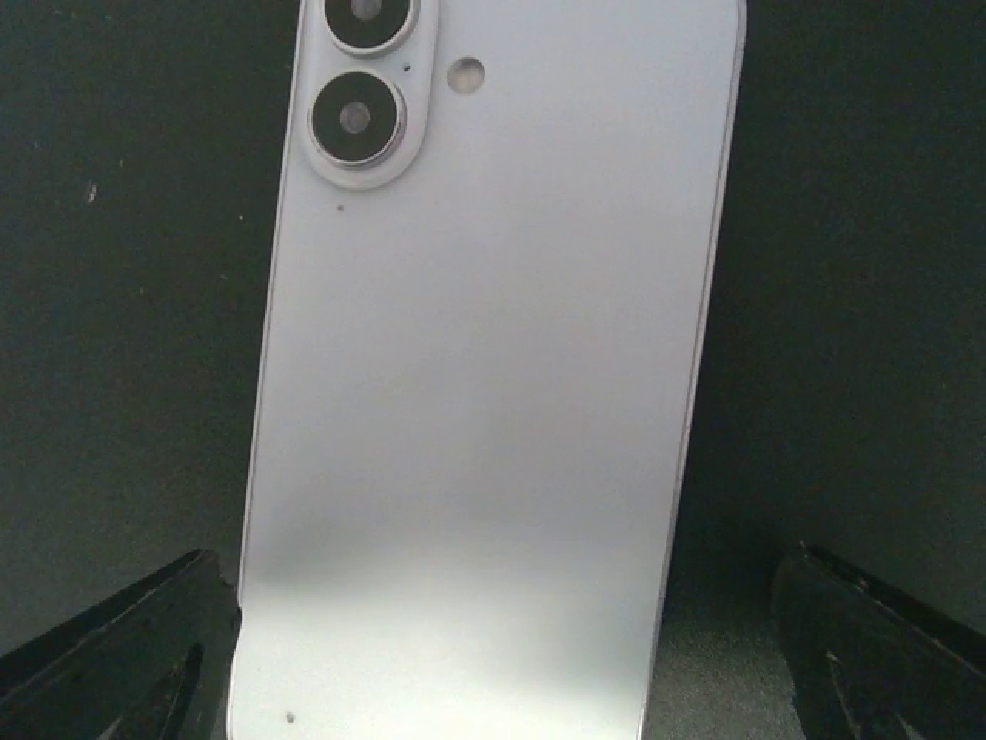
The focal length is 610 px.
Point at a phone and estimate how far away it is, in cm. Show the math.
Location: (504, 176)
Edges: (264, 345), (692, 393)
Size in pixels = √((692 - 264)² + (393 - 345)²) = 431 px
Physical size ≈ 7.1 cm
Depth = focal length × physical size / size in pixels = 610 × 7.1 / 431 = 10.0 cm
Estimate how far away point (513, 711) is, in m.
0.098
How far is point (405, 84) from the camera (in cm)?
9.8
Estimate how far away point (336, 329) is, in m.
0.101
